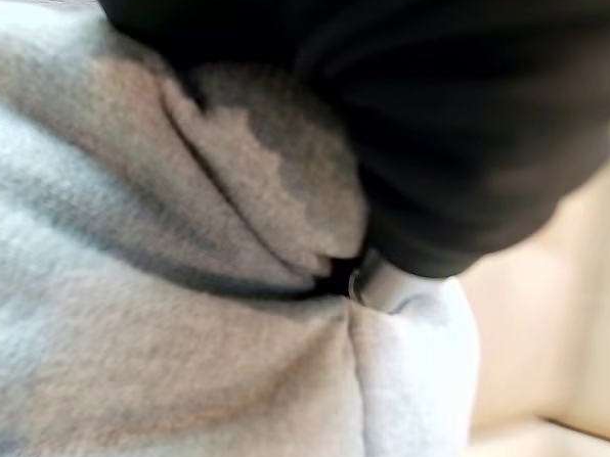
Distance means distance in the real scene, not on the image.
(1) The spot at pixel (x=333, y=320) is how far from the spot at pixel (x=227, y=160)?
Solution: 4.9 cm
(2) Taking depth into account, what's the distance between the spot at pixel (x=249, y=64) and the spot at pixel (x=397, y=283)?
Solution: 5.8 cm
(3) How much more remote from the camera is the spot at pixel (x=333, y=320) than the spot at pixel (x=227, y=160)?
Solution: 2.2 cm
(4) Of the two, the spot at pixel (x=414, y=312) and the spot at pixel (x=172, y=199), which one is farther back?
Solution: the spot at pixel (x=414, y=312)
